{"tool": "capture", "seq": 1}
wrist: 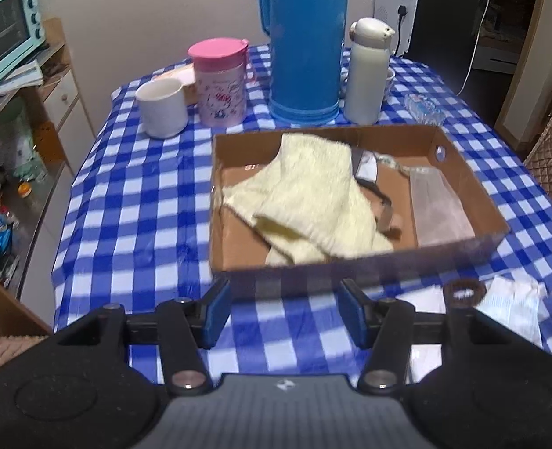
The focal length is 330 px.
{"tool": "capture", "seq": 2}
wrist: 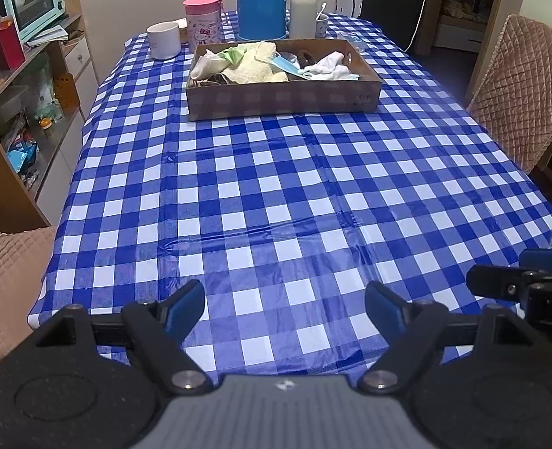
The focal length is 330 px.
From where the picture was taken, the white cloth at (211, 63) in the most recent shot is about 0.506 m away.
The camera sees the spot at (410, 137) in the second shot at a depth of 0.519 m.
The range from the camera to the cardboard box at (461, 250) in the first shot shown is 0.321 m.
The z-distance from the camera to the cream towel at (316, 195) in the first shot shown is 0.355 m.
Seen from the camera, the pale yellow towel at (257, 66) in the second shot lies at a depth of 0.547 m.
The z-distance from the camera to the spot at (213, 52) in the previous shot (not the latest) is 0.452 m.
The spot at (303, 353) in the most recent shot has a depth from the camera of 0.300 m.
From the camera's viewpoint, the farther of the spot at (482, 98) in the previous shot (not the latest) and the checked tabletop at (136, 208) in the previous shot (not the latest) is the spot at (482, 98) in the previous shot (not the latest).
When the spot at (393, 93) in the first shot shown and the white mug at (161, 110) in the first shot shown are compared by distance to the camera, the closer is the white mug at (161, 110) in the first shot shown.
